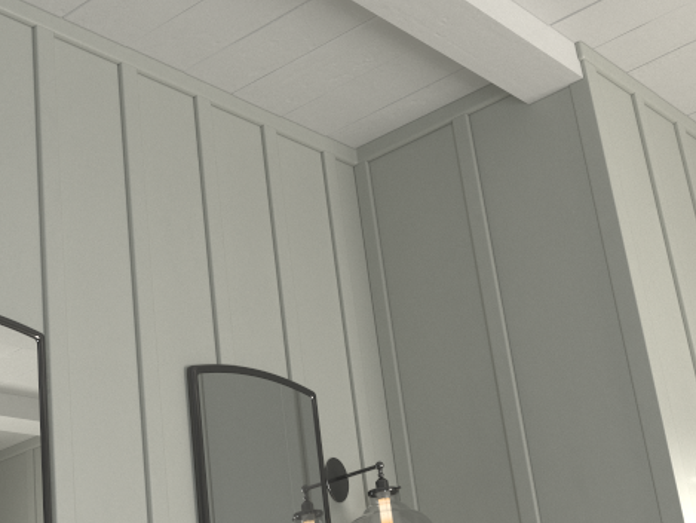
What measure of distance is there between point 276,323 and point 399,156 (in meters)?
0.69

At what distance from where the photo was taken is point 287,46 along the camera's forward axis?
10.4 feet

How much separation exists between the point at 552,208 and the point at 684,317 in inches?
17.0

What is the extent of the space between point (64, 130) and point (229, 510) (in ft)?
2.93

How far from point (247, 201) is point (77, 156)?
0.54m

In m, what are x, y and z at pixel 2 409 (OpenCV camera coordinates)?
(-0.64, 0.27, 2.47)

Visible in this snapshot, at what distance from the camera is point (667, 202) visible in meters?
3.43

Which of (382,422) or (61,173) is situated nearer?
(61,173)

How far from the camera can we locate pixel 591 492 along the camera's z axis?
3.04 meters

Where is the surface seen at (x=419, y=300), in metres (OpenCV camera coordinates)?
(0.19, 0.10, 3.49)

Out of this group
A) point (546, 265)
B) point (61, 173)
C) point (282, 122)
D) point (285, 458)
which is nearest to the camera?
point (61, 173)

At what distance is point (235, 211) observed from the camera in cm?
324

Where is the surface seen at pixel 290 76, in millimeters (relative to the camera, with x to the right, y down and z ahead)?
(-144, -465, 3310)

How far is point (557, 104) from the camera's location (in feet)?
11.0

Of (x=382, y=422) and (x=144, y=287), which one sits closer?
(x=144, y=287)

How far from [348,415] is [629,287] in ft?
2.56

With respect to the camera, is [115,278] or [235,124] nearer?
[115,278]

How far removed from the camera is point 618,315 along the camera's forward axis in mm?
3095

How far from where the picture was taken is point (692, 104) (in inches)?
147

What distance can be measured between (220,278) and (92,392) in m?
0.51

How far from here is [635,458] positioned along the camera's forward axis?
2.98m

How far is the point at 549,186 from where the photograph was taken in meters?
3.30

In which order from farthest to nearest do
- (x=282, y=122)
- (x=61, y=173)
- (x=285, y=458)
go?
1. (x=282, y=122)
2. (x=285, y=458)
3. (x=61, y=173)
